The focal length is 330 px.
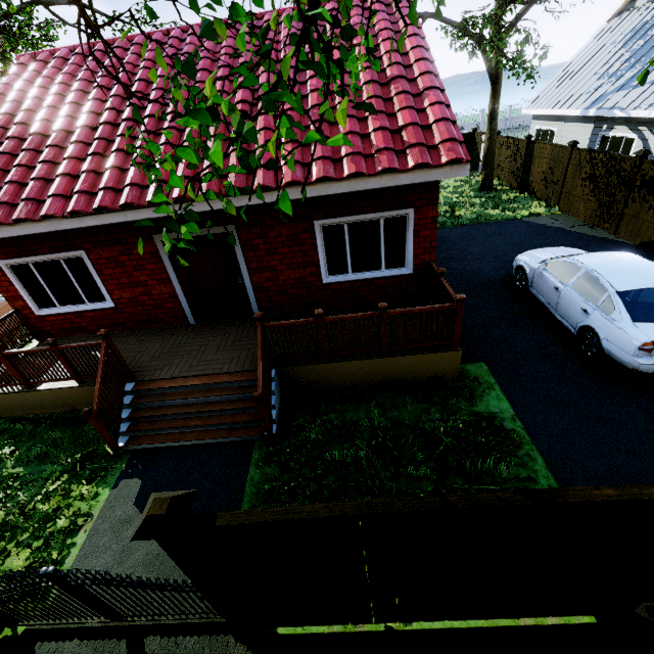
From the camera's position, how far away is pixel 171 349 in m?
7.21

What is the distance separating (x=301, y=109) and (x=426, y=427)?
505cm

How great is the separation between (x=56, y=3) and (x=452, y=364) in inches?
1198

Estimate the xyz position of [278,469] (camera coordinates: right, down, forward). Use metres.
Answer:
(-0.79, 2.32, 5.33)

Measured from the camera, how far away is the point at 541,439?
5.17m

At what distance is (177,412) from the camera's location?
6.07 m

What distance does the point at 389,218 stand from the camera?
6.68 metres

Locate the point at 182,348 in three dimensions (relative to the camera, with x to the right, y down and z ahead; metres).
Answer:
(-3.18, 0.48, 7.18)

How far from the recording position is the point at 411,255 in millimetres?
7074

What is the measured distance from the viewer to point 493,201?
15359mm

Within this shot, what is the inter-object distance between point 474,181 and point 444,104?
14956mm

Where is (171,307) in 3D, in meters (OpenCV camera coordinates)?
(-3.73, -0.48, 7.83)

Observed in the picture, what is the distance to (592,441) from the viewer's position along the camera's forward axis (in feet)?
16.5

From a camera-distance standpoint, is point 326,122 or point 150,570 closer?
point 150,570

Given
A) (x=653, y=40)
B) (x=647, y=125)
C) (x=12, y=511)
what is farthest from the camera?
(x=653, y=40)

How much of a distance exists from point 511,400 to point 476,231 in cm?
895

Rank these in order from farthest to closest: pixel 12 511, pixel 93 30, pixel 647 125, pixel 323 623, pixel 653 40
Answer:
pixel 653 40 > pixel 647 125 > pixel 12 511 > pixel 323 623 > pixel 93 30

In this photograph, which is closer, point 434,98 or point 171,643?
point 171,643

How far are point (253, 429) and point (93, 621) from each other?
299 cm

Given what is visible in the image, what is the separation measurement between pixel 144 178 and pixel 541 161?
52.3 feet

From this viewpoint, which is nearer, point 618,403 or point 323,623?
point 323,623

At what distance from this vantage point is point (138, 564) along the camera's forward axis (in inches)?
175

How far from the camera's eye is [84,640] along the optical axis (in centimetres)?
388
